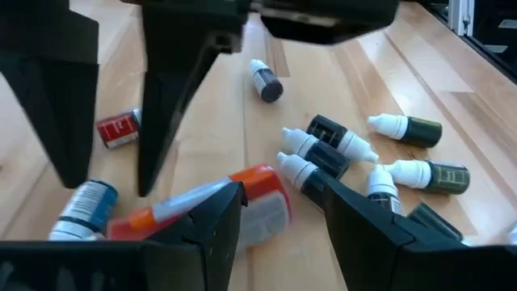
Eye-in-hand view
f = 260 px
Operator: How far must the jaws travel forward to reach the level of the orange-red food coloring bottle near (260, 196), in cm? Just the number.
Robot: 0.7
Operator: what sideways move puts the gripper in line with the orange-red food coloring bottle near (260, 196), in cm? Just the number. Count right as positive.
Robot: -1.0
